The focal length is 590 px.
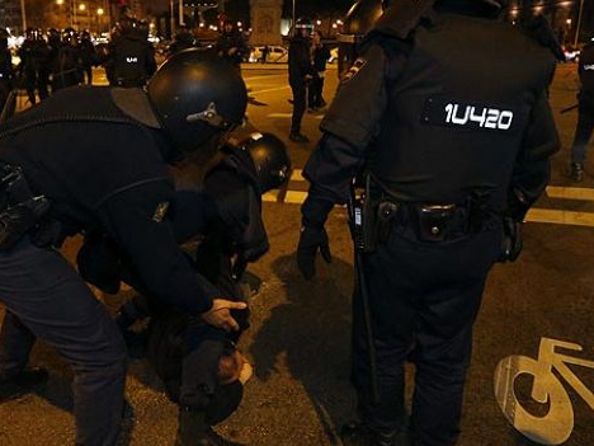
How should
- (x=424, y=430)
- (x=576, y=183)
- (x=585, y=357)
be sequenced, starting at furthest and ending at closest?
(x=576, y=183), (x=585, y=357), (x=424, y=430)

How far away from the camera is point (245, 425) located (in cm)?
280

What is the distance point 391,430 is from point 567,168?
22.0ft

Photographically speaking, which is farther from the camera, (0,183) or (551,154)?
(551,154)

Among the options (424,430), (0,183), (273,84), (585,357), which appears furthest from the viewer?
(273,84)

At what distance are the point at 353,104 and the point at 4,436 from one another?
2154mm

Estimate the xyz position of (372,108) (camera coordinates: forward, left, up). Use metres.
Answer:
(2.04, -0.26, 0.40)

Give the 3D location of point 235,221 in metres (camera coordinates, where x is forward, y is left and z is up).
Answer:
(2.58, 0.28, 0.01)

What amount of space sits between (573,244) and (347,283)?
2270 millimetres

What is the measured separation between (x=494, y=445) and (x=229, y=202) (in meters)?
1.61

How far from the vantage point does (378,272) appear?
7.65 ft

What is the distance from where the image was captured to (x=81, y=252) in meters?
2.58

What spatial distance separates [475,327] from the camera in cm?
377

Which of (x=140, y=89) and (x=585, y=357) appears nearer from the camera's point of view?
(x=140, y=89)

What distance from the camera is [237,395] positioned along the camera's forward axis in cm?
266

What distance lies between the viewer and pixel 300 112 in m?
10.1

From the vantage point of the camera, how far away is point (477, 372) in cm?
328

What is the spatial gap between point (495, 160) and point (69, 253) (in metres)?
3.90

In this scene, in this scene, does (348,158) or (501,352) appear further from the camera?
(501,352)

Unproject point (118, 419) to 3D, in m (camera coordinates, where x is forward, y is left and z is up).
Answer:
(2.25, 0.69, -0.76)

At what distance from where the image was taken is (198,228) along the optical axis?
100.0 inches

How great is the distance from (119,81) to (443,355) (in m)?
9.00

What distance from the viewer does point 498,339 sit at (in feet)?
11.9
